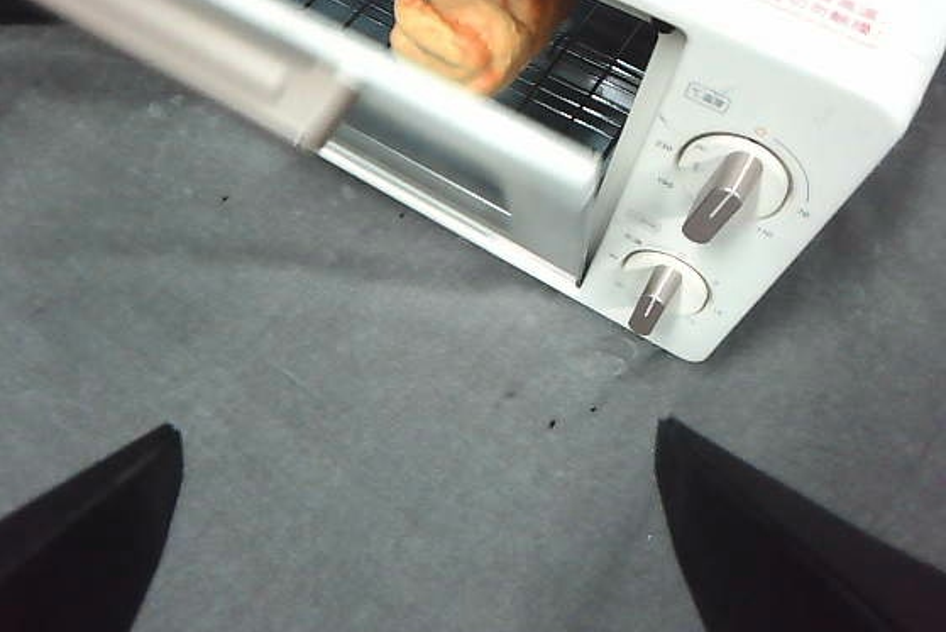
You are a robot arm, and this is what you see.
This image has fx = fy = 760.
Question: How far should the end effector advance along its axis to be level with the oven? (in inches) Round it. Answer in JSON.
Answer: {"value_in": 5}

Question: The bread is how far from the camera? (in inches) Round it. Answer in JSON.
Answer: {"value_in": 12}

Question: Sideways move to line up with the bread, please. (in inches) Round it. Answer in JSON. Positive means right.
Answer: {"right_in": 1}

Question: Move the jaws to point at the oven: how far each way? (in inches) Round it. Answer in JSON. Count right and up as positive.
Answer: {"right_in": 4, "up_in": 2}

